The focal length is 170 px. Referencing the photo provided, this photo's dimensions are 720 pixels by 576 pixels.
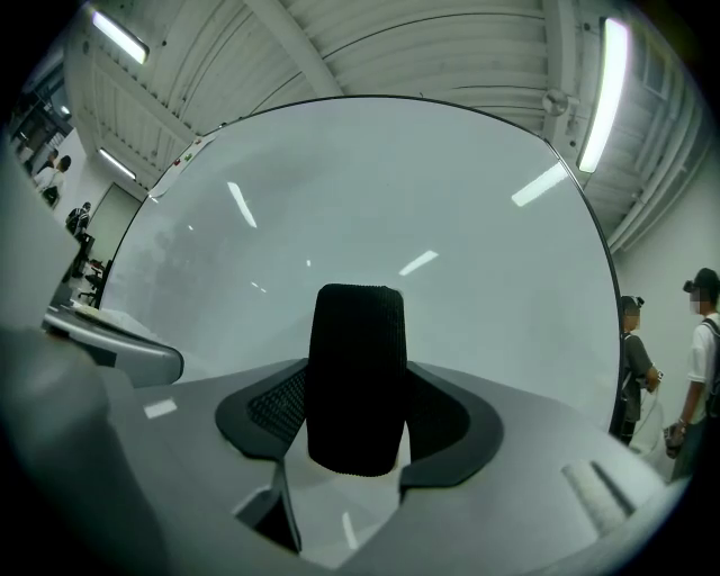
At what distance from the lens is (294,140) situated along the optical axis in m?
0.205

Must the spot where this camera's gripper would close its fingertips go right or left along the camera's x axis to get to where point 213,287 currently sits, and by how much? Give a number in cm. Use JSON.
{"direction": "left", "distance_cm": 14.2}

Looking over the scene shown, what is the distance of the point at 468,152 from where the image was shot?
170mm

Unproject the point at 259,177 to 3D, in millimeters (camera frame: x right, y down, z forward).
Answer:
(-133, -143, 184)

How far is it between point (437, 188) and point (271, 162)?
21.8 centimetres

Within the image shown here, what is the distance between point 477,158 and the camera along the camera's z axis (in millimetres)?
166

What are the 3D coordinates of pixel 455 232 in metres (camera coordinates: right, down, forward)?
(0.086, -0.048, 0.138)

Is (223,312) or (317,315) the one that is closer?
(317,315)

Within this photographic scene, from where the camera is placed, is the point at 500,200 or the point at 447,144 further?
the point at 447,144

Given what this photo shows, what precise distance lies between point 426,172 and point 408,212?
65 millimetres

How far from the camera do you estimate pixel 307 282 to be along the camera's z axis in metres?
0.134

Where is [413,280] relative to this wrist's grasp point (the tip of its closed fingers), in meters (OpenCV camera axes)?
(0.050, -0.057, 0.026)

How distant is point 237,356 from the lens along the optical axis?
122mm

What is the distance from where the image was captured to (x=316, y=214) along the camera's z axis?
15.3 centimetres

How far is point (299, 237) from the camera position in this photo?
14.7 centimetres

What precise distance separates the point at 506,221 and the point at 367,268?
0.158 m

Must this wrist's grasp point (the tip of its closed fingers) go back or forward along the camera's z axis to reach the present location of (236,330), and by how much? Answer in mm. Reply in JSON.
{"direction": "forward", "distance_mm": 21}

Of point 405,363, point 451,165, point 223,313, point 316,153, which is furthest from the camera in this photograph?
point 316,153

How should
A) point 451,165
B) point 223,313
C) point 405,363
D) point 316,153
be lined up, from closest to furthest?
1. point 405,363
2. point 223,313
3. point 451,165
4. point 316,153

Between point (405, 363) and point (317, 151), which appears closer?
point (405, 363)

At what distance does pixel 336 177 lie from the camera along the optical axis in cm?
16.7

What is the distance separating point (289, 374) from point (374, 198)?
0.515ft

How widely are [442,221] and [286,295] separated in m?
0.152

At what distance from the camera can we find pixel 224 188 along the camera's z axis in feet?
0.616

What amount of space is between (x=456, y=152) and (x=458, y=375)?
0.823 ft

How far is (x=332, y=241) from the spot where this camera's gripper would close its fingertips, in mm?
99

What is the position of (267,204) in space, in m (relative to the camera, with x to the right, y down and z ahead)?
(-0.103, -0.090, 0.165)
